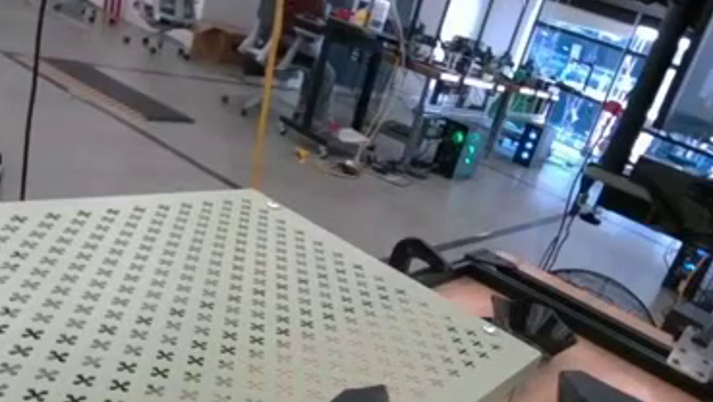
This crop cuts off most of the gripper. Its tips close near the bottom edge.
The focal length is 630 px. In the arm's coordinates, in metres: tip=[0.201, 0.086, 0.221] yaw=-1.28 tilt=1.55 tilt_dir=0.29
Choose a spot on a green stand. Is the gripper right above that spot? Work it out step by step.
Green stand: pixel (78, 356)
Going straight down, the gripper lands: below the image
Gap right in the image: about -0.102 m
Gap up in the image: about 0.089 m
Image right, in the arm's axes = (cos(yaw), sin(yaw)) = (cos(-1.28), sin(-1.28)) = (0.287, -0.958)
Image up, in the arm's axes = (-sin(yaw), cos(yaw)) = (0.958, 0.287)
Move = gap right * image right + gap up * image up = -0.102 * (0.287, -0.958) + 0.089 * (0.958, 0.287) = (0.056, 0.123) m
New position = tip + move = (0.201, 0.086) + (0.056, 0.123) = (0.257, 0.209) m
Length of the move = sqrt(0.056^2 + 0.123^2) = 0.135 m
Lined up (within 0.02 m)? 0.135 >= 0.02, so no
